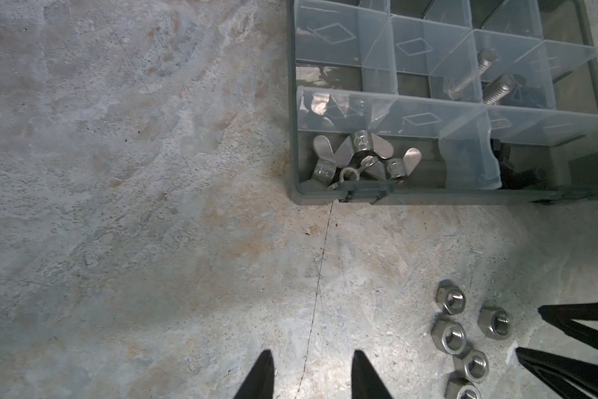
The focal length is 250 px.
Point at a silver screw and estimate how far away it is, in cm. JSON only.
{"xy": [502, 85], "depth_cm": 21.4}
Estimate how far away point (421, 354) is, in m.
0.217
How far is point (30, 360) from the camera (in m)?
0.166
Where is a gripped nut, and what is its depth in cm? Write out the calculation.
Pixel: (449, 335)
Edges: (431, 333), (466, 341)
Apparent size = √((466 - 431)² + (341 - 333)²) = 36 px
Actual size ≈ 2.9 cm
Distance = focal length × actual size / apparent size = 250 × 2.9 / 36 = 20.1 cm
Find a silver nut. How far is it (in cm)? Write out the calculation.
Pixel: (494, 319)
Edges: (478, 323), (511, 323)
Apparent size = 511 - 478 = 33 px
Actual size ≈ 2.8 cm
Distance = focal length × actual size / apparent size = 250 × 2.8 / 33 = 21.2 cm
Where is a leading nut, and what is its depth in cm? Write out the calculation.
Pixel: (449, 296)
Edges: (436, 297), (465, 297)
Apparent size = 465 - 436 = 29 px
Actual size ≈ 2.5 cm
Distance = focal length × actual size / apparent size = 250 × 2.5 / 29 = 21.6 cm
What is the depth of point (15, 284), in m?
0.170
